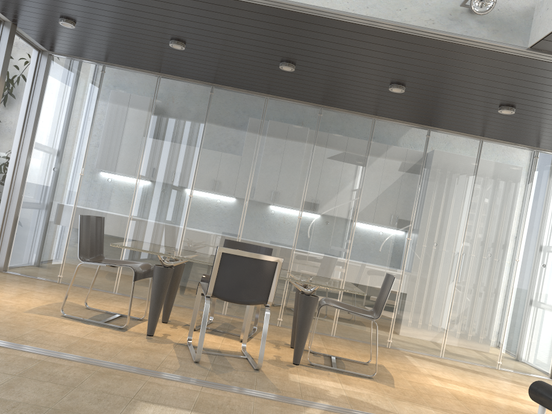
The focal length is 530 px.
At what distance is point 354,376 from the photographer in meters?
4.66

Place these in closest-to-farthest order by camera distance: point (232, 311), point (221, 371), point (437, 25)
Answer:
point (437, 25)
point (221, 371)
point (232, 311)

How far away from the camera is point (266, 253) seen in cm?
572

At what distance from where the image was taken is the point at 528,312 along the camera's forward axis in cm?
634

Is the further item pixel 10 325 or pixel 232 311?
pixel 232 311

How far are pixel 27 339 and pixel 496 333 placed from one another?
5106 millimetres

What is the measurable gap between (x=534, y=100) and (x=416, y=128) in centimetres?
181

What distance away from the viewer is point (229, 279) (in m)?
4.14

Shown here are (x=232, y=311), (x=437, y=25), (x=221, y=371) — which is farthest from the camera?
(x=232, y=311)

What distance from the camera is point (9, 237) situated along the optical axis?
6326 mm

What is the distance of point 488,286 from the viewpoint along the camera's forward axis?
635 cm

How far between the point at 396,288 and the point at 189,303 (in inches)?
97.5

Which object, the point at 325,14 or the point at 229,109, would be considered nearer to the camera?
the point at 325,14

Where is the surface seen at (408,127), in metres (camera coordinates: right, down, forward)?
(1.60, -0.96, 6.42)

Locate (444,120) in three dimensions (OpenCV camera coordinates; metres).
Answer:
(1.89, -0.97, 5.97)

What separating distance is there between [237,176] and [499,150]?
318 centimetres

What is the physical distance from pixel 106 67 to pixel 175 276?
2821mm

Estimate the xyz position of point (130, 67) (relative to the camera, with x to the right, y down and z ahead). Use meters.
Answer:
(-1.74, -1.67, 6.36)

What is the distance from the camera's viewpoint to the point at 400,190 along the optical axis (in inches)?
251

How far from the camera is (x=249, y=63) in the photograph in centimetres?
527

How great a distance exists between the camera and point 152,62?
5.96 metres

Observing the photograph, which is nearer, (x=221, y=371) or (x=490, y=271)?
(x=221, y=371)

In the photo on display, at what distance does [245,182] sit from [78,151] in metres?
2.03
